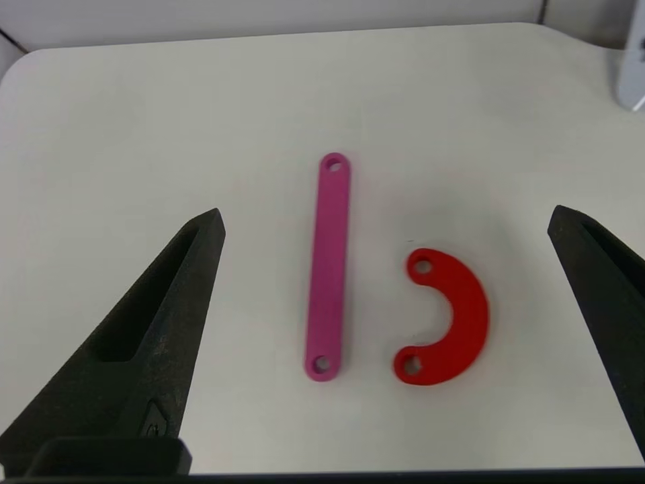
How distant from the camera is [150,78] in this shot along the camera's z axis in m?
0.338

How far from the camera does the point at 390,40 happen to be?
292 millimetres

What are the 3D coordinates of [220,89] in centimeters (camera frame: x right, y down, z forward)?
(-7.3, -11.0, 31.6)

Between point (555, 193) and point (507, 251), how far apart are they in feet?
0.139

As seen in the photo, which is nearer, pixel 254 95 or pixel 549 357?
pixel 549 357

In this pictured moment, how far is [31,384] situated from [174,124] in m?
0.186

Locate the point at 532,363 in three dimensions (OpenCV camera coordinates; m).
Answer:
(0.101, 0.058, 0.199)

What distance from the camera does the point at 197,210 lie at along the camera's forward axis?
283 millimetres

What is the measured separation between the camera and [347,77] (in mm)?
290

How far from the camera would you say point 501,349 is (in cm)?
20.5

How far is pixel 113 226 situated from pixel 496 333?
246 mm

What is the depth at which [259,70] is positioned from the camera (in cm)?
31.3

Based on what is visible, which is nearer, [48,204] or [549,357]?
[549,357]

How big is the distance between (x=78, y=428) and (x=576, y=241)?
10.8cm

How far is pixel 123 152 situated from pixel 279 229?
0.139 m

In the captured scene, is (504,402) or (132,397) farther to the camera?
(504,402)

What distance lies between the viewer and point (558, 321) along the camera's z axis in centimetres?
20.2

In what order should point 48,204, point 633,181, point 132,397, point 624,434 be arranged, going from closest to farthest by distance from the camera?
point 132,397 → point 624,434 → point 633,181 → point 48,204

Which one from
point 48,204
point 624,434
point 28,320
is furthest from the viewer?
point 48,204

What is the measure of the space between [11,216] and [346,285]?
250mm

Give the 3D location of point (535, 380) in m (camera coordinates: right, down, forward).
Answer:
(0.101, 0.065, 0.196)

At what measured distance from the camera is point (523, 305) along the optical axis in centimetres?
20.9

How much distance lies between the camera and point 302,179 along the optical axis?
0.886 feet
